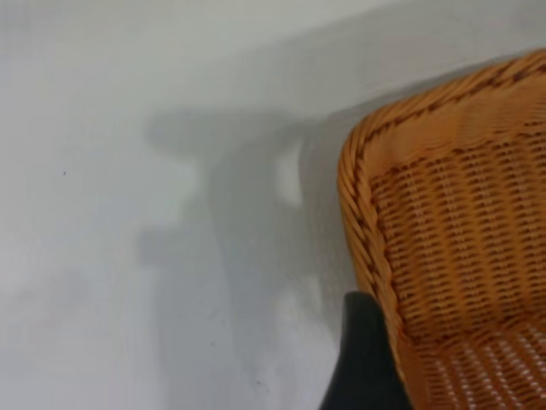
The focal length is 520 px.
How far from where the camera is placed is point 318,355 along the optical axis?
1.227 feet

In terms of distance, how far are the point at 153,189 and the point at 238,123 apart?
73 mm

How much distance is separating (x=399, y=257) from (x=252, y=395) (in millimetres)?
142

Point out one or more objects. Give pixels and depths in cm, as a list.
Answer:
- yellow basket (451, 231): 36.4 cm

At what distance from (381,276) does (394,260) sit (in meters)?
0.084

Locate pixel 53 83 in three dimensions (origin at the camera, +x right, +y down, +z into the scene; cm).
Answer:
(-14.7, -8.3, 34.4)

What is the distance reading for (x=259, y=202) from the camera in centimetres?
36.3

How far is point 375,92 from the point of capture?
36.5 cm

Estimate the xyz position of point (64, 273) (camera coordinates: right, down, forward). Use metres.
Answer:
(-0.144, 0.042, 0.353)

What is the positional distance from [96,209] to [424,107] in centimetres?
21.9

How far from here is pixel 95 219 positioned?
0.352 meters

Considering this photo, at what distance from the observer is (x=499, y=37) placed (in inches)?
14.64

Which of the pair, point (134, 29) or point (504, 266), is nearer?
point (134, 29)

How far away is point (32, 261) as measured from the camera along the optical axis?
0.350m

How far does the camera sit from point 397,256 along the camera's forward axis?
0.362m

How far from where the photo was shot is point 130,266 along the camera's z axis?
35.7 centimetres

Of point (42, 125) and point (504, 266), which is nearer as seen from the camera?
point (42, 125)
